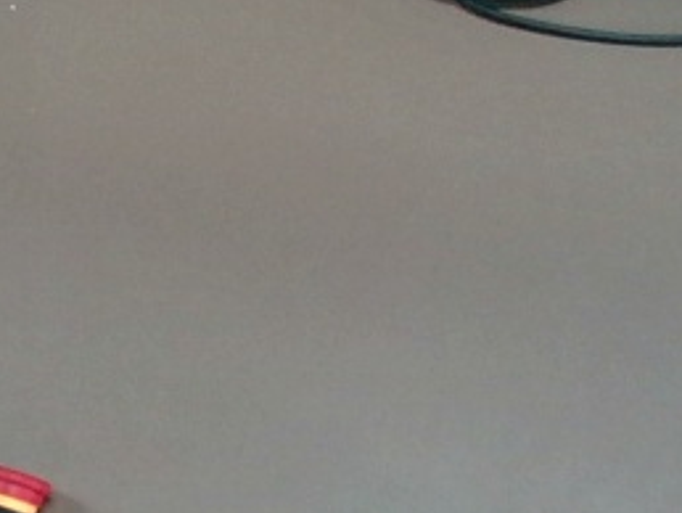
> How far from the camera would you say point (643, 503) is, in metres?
Around 0.540 metres.
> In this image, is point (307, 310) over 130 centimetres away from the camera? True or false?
False
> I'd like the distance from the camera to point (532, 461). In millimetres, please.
550 millimetres.
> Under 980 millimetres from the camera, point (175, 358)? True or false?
True
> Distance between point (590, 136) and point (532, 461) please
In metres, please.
0.202 metres
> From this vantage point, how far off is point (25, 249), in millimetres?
Approximately 612 millimetres.
